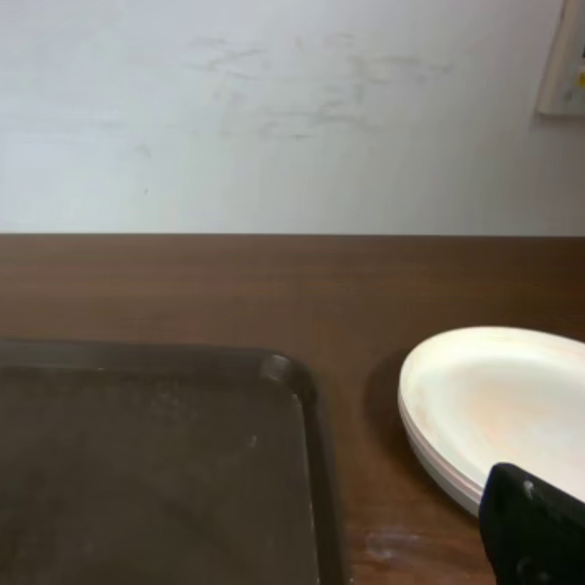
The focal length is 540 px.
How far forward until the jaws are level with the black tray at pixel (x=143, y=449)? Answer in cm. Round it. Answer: 19
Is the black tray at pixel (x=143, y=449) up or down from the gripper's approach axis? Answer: down
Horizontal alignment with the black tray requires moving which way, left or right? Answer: left
